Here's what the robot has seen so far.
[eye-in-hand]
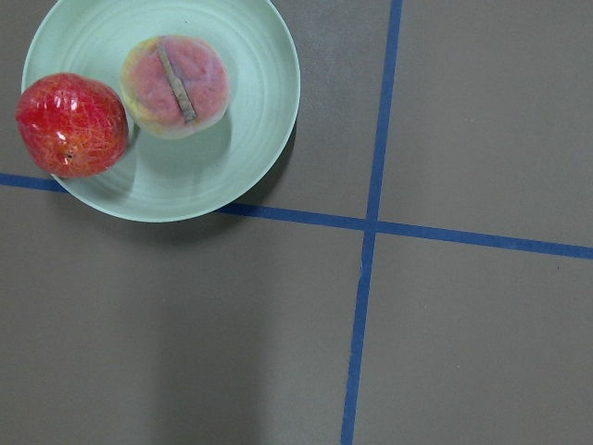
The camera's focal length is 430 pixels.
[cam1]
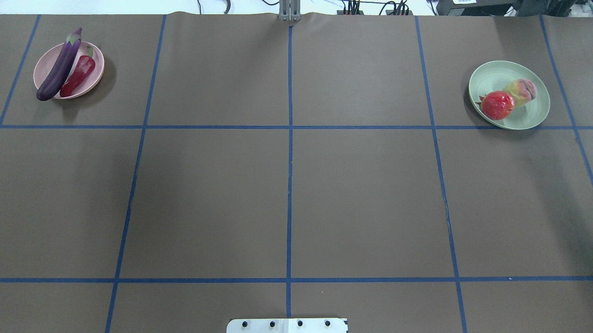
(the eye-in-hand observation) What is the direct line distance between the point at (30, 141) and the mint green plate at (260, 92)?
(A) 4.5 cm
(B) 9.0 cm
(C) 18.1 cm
C
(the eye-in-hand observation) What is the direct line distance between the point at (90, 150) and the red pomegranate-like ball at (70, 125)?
2.1 cm
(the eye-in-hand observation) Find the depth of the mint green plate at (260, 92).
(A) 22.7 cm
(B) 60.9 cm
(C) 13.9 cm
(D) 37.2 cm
D
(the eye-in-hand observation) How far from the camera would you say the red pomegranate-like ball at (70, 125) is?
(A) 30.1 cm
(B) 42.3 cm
A
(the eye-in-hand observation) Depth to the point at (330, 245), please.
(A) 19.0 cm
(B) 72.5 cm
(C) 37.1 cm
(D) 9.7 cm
C
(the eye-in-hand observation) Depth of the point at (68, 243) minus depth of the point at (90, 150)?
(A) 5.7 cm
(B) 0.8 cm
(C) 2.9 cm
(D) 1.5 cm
A
